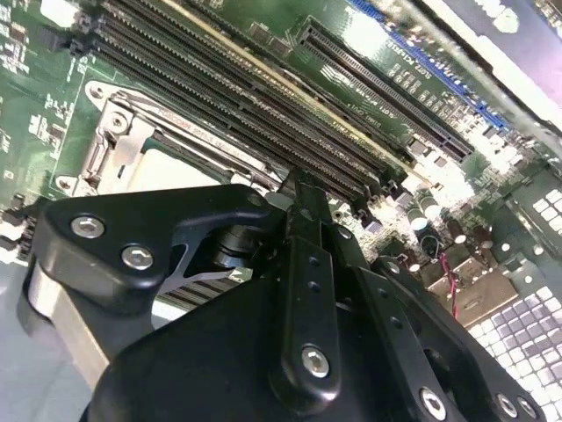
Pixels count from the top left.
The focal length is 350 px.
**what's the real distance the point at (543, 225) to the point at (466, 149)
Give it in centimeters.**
5.1cm.

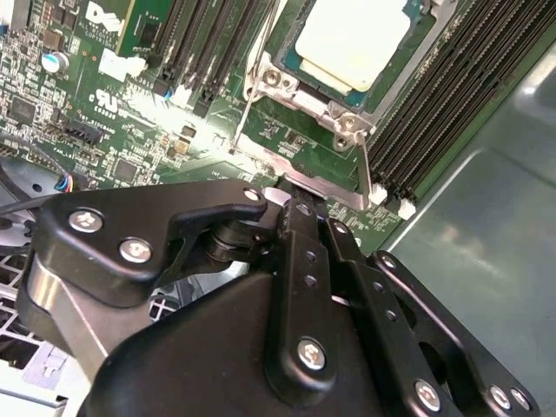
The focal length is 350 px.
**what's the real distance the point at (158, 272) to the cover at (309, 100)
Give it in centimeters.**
13.1cm.

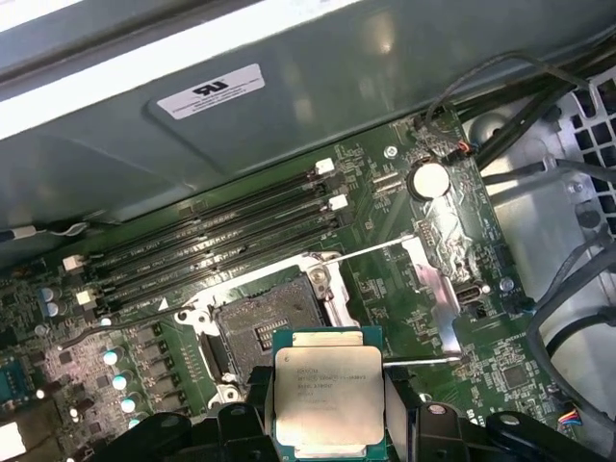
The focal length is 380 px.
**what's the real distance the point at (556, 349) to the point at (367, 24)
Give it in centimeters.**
21.4cm.

